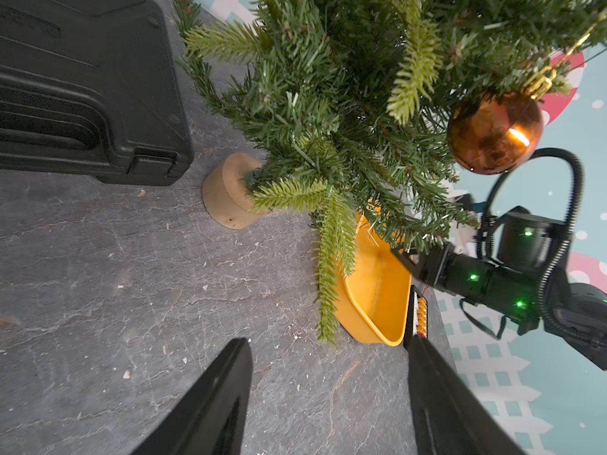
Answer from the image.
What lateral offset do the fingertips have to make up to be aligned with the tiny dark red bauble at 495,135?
91 mm right, more or less.
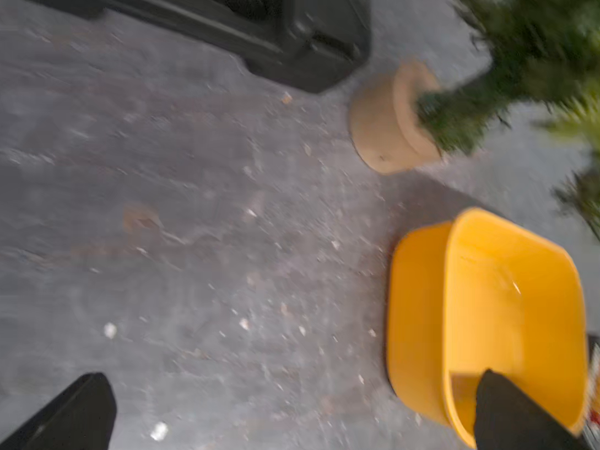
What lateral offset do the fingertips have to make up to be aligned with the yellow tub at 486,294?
218 mm right, more or less.
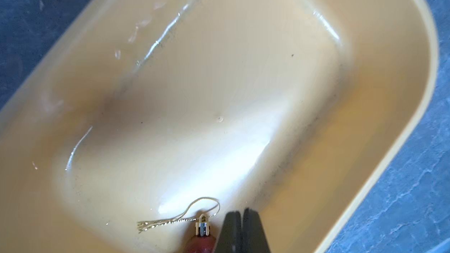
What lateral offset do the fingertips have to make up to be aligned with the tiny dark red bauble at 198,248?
28 mm left, more or less.
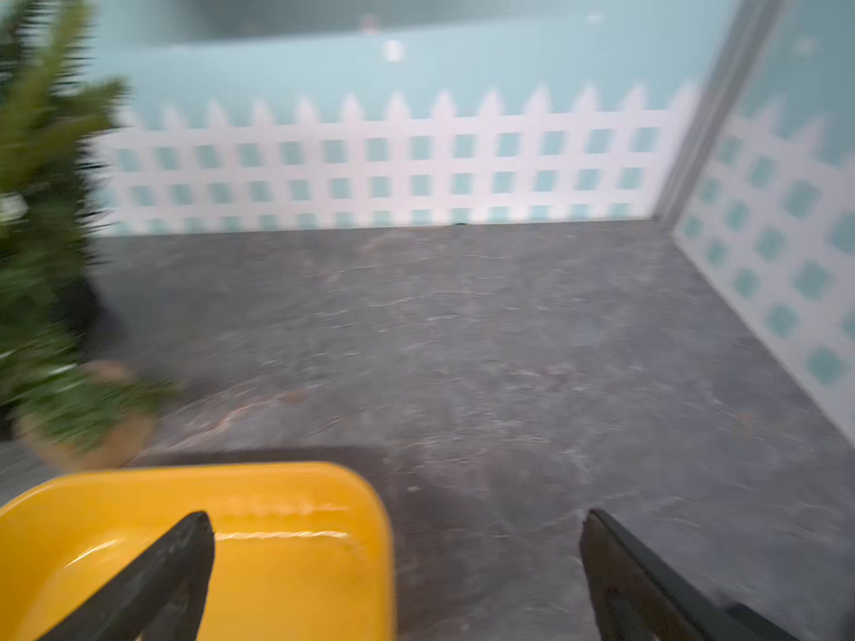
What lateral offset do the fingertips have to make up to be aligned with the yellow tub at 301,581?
66 mm left, more or less.
